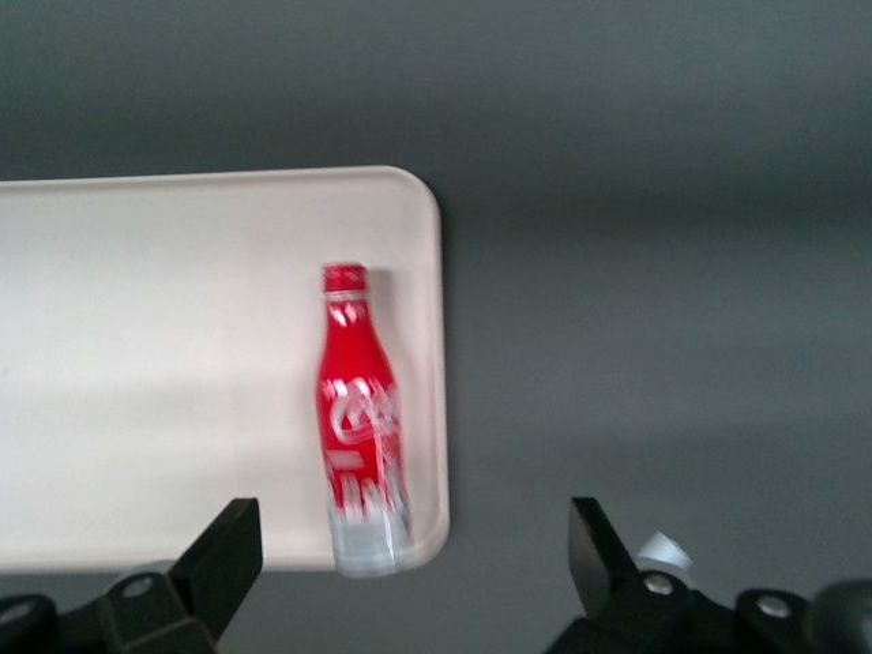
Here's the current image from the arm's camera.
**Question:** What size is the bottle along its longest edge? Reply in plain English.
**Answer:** It's 7.8 in long.

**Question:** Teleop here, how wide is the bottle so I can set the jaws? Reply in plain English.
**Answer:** My estimate is 2.0 in.

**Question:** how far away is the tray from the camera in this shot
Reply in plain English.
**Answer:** It's roughly 14.6 in from the lens.

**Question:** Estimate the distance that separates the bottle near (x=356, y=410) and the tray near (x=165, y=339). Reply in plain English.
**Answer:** It comes to 6.2 in.

